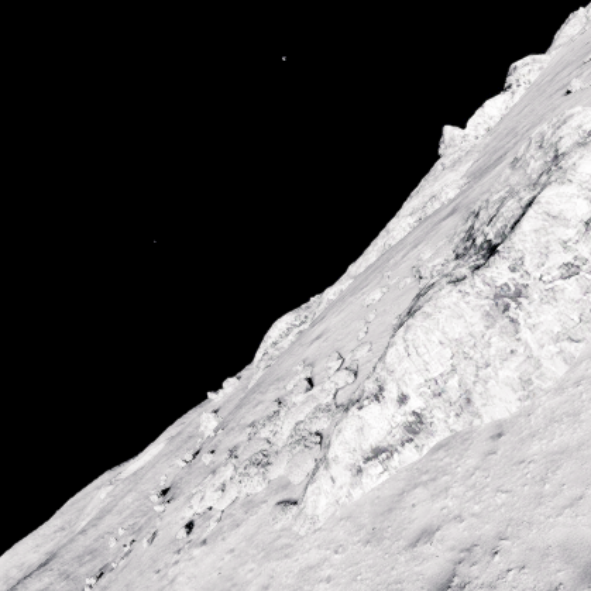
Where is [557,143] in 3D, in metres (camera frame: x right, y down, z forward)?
(8.41, -4.85, 13.58)

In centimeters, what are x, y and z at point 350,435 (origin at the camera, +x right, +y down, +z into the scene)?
(130, 318, 1003)

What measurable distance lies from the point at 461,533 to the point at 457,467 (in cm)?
142

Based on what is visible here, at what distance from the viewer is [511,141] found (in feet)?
71.5

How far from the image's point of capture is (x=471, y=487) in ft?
24.5

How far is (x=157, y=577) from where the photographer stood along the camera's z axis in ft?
45.0

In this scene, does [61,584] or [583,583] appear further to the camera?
[61,584]

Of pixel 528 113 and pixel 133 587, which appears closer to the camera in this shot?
pixel 133 587

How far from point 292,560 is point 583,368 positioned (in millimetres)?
7090

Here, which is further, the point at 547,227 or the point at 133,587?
the point at 133,587

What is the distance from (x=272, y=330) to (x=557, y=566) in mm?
25532

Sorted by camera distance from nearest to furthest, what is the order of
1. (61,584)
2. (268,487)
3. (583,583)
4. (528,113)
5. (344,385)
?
(583,583) < (268,487) < (344,385) < (528,113) < (61,584)

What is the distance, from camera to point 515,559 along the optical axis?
19.0ft

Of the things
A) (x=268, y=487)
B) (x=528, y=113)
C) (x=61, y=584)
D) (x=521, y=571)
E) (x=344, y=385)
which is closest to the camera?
(x=521, y=571)

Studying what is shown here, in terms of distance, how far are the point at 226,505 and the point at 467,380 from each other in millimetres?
8449

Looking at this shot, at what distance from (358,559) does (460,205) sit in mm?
15680

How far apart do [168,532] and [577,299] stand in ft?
49.1

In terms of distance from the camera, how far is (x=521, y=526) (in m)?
6.12

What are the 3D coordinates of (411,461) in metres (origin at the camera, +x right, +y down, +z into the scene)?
(2.47, 3.52, 9.13)

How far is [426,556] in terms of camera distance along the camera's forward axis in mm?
7000

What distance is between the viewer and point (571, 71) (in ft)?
79.7

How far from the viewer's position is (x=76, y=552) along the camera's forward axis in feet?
247

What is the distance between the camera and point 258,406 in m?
19.4
